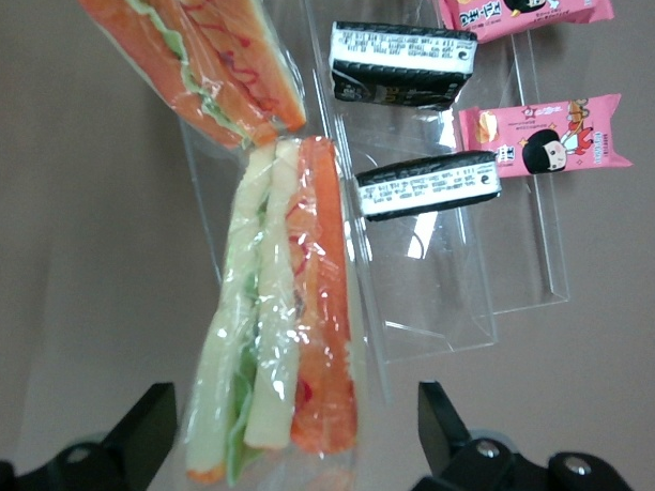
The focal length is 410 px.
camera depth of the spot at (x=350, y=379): 5.1 in
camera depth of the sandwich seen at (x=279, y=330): 5.3 in
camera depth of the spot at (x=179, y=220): 14.3 in
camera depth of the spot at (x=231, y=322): 5.5 in
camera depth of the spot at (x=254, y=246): 6.4 in
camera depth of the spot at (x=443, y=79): 8.3 in
